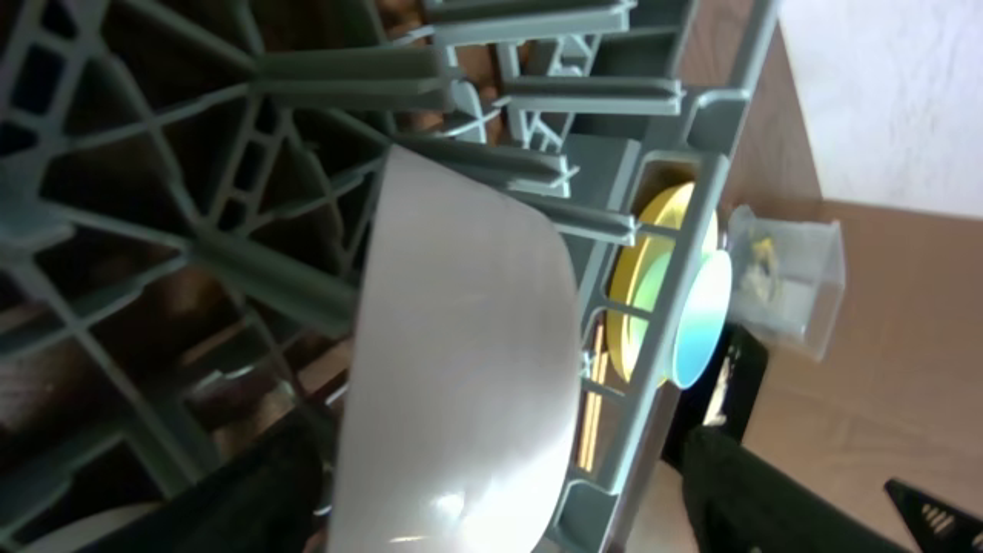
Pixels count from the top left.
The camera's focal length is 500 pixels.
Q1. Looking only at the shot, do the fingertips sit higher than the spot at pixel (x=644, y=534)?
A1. yes

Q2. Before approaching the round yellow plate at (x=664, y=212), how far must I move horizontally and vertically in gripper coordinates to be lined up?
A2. 12.9 centimeters right; 5.2 centimeters down

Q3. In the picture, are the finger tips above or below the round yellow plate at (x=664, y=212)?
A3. below

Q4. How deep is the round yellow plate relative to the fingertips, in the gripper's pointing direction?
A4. 29.5 centimeters

